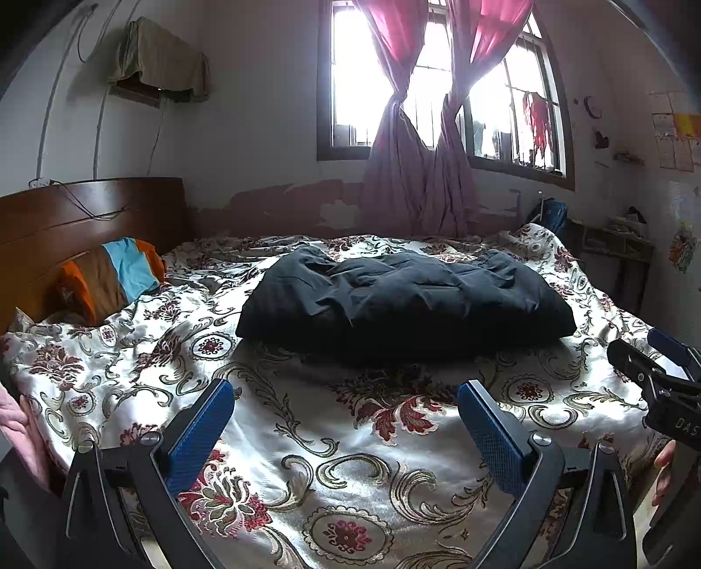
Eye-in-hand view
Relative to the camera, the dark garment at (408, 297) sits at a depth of 371 mm.
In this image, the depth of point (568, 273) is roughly 885 mm.
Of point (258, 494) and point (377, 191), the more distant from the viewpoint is point (377, 191).
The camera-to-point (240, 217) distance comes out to 1497 mm.
